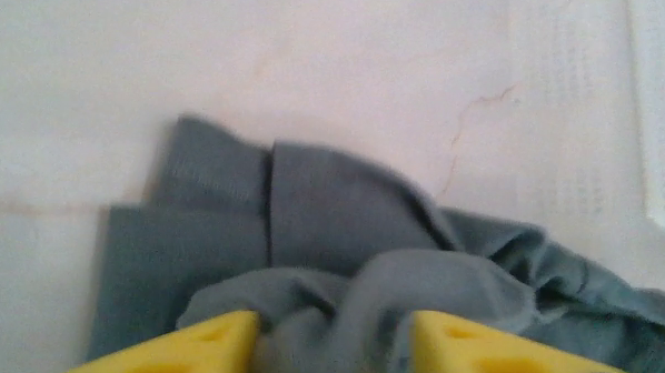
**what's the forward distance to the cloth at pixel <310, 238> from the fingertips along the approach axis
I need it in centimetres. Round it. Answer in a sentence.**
The along-axis distance from the fingertips to the cloth at pixel <310, 238> works out to 7 cm.

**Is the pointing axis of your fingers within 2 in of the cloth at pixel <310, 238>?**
Yes.

